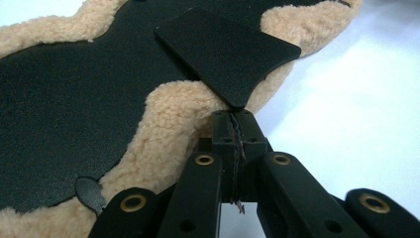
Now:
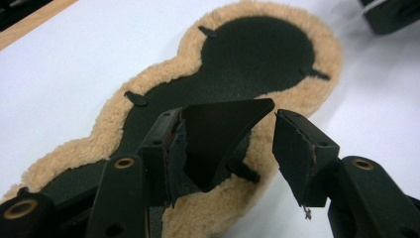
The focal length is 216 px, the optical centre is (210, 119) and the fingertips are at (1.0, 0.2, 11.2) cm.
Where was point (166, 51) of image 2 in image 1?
out of view
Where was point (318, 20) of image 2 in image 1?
out of view
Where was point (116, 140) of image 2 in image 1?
[104, 23]
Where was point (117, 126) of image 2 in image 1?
[108, 10]
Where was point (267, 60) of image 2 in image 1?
out of view
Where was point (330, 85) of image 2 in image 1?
[351, 10]
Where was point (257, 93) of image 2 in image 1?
[270, 4]
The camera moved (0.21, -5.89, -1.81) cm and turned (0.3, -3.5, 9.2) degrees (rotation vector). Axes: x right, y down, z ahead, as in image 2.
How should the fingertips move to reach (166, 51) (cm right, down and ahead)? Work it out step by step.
Same point in image 1: out of view, so can't triangulate
Depth ≈ 22.5 cm
Right of the camera = (x - centre x) * depth / focal length = (166 - 210) * 22.5 / 216 = -4.6 cm
Down from the camera = (y - centre y) * depth / focal length = (51 - 119) * 22.5 / 216 = -7.1 cm
Offset = (right, down, depth) - fingertips = (-4.6, -7.1, 22.5) - (1.0, 0.2, 11.2) = (-5.6, -7.3, 11.3) cm
Would closing now pinch that exact spot? no
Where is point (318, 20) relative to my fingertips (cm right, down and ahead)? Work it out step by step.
Same point in image 1: out of view, so can't triangulate
Depth ≈ 17.9 cm
Right of the camera ≈ 9.1 cm
Down from the camera ≈ -8.3 cm
Offset = (right, down, depth) - fingertips = (9.1, -8.3, 17.9) - (1.0, 0.2, 11.2) = (8.1, -8.5, 6.7) cm
Would closing now pinch that exact spot? no
